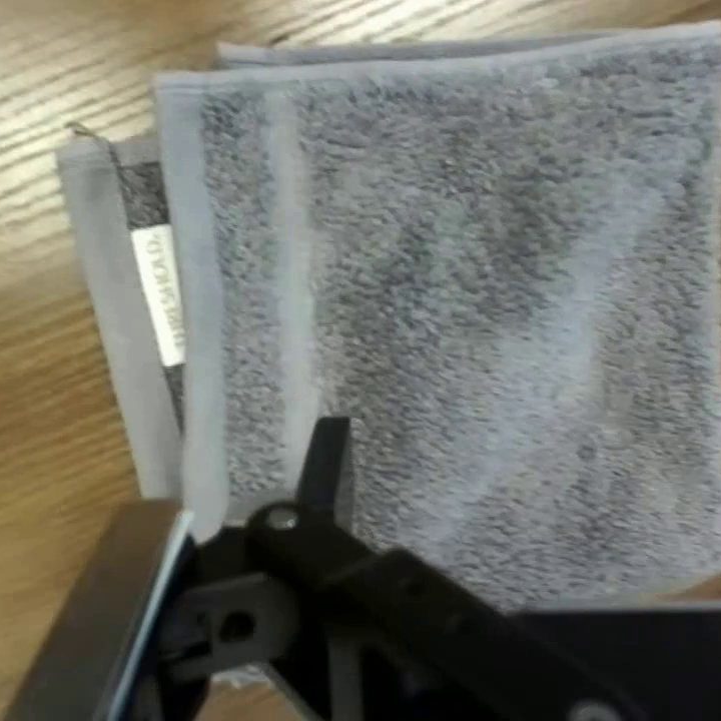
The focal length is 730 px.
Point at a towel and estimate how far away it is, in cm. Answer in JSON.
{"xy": [445, 211], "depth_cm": 22.4}
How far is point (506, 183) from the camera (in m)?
0.227
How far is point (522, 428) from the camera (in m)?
0.233
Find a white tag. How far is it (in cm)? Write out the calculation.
Pixel: (151, 238)
Endpoints: (149, 228), (178, 364)
Size in the image = sqrt((178 - 149)^2 + (364 - 228)^2) = 139 px
Physical size ≈ 4.0 cm
Depth = focal length * physical size / size in the image = 730 * 4.0 / 139 = 21.0 cm
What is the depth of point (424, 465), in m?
0.228
